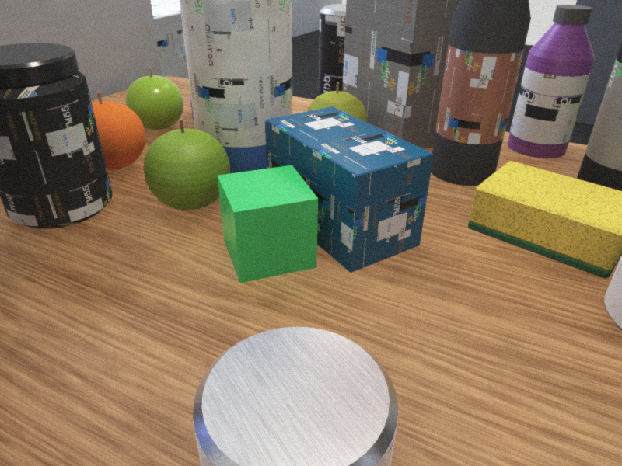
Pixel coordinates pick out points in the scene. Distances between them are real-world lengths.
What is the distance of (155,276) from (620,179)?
35.6cm

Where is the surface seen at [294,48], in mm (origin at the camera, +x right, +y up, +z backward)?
(-137, 1510, -4020)

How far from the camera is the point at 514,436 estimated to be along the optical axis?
227 millimetres

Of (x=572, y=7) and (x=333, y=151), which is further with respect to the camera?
(x=572, y=7)

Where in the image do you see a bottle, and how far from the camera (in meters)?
[553, 85], 0.463 meters

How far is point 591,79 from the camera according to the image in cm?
243.8

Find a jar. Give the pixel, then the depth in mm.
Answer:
[48,139], 338 mm

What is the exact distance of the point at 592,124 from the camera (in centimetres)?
252.8

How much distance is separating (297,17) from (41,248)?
448.2cm

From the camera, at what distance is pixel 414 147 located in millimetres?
329

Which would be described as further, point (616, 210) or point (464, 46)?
point (464, 46)

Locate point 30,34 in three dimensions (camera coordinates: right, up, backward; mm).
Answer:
(-328, 233, -576)

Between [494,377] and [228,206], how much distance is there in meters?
0.183

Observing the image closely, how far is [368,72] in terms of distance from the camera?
0.498 m

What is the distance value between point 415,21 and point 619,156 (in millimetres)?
200

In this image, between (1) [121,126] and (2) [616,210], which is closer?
(2) [616,210]

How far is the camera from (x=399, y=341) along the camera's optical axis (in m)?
0.278

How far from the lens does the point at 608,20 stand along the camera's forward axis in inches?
90.35

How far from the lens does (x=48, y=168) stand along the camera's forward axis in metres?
0.347
